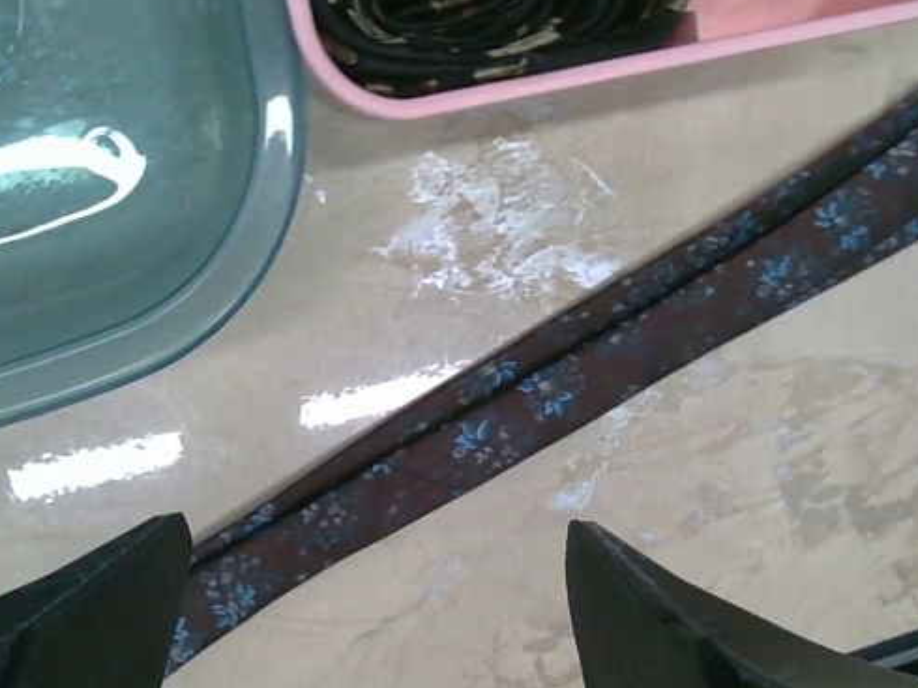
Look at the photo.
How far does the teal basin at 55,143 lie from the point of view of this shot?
~25.3 centimeters

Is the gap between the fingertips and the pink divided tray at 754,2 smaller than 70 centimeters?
yes

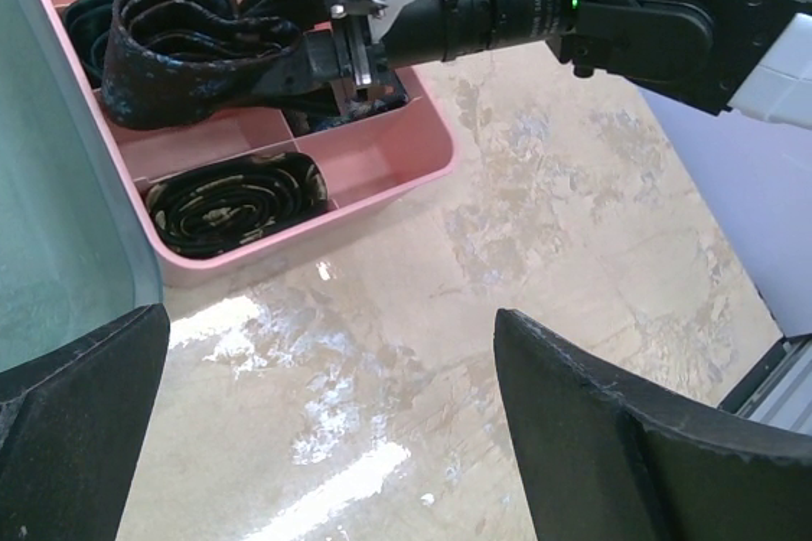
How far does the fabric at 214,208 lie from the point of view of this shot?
~37.2 centimeters

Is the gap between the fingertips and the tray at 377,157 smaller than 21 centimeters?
no

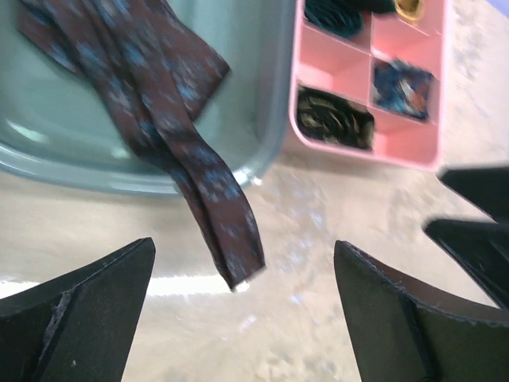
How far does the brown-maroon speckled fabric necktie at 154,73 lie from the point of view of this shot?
~26.3 centimeters

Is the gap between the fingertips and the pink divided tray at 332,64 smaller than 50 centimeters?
yes

